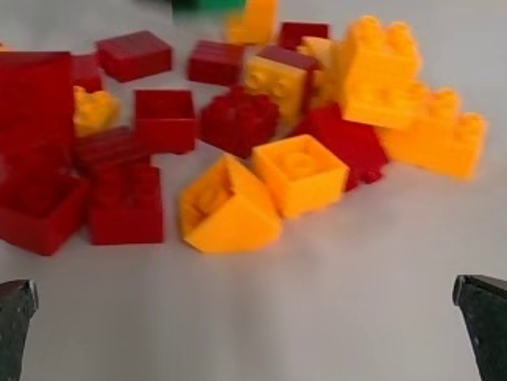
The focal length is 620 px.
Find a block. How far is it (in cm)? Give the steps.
Location: (303, 175)
Endpoints: (268, 184), (342, 161)
Size in the image = sqrt((342 - 268)**2 + (184 - 161)**2) = 77 px
Actual size ~ 3.4 cm
Depth = focal length * actual size / size in the image = 620 * 3.4 / 77 = 27.4 cm
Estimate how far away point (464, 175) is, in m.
0.30
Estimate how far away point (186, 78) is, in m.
0.36
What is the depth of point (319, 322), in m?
0.23
